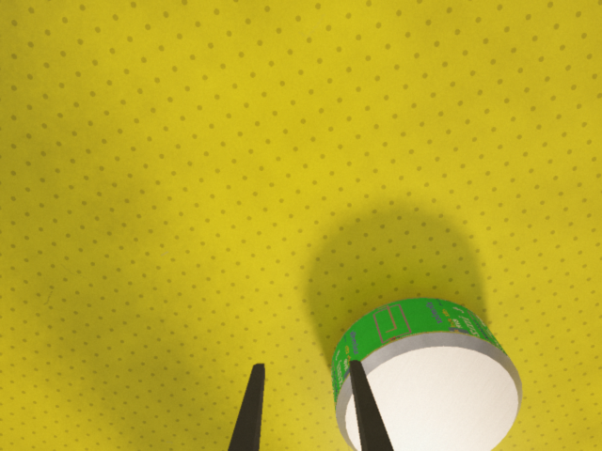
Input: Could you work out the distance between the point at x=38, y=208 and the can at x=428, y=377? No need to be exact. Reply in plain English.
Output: Looks like 7 in.
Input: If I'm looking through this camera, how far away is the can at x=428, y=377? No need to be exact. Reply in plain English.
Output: I'd say 7 in.
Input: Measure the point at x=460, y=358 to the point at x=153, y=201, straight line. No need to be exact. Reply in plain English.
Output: Around 6 in, point to point.
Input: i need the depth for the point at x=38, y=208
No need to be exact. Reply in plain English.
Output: About 7 in from the camera.
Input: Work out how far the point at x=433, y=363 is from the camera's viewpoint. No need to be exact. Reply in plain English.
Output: Close to 7 in.
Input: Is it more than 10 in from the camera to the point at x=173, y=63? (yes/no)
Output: No.
